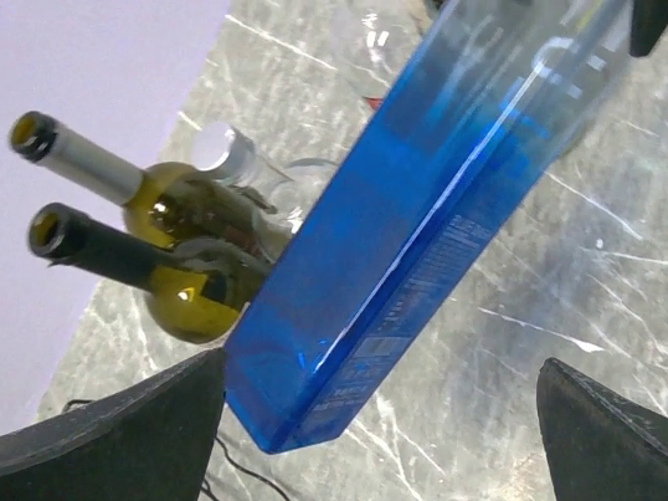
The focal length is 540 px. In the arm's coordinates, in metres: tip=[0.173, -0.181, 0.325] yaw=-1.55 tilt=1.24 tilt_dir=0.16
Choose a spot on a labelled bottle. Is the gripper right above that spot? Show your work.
Labelled bottle: at (200, 280)
Where the gripper would land: (547, 442)
Offset right in the image ~ -0.177 m
Offset up in the image ~ 0.089 m
Image right, in the arm's axes = (cos(yaw), sin(yaw)) = (cos(-1.55), sin(-1.55)) = (0.021, -1.000)
Image up, in the arm's axes = (-sin(yaw), cos(yaw)) = (1.000, 0.021)
Move = offset right * image right + offset up * image up = -0.177 * (0.021, -1.000) + 0.089 * (1.000, 0.021) = (0.085, 0.179) m
New position = tip + move = (0.173, -0.181) + (0.085, 0.179) = (0.258, -0.002) m
Distance to move = sqrt(0.085**2 + 0.179**2) = 0.198 m
Lined up (within 0.02 m)? 0.198 >= 0.02, so no
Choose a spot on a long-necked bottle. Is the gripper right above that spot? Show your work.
Long-necked bottle: at (178, 208)
Where the gripper would land: (547, 442)
Offset right in the image ~ -0.213 m
Offset up in the image ~ 0.149 m
Image right, in the arm's axes = (cos(yaw), sin(yaw)) = (cos(-1.55), sin(-1.55)) = (0.021, -1.000)
Image up, in the arm's axes = (-sin(yaw), cos(yaw)) = (1.000, 0.021)
Move = offset right * image right + offset up * image up = -0.213 * (0.021, -1.000) + 0.149 * (1.000, 0.021) = (0.145, 0.216) m
New position = tip + move = (0.173, -0.181) + (0.145, 0.216) = (0.318, 0.035) m
Distance to move = sqrt(0.145**2 + 0.216**2) = 0.260 m
Lined up (within 0.02 m)? 0.260 >= 0.02, so no
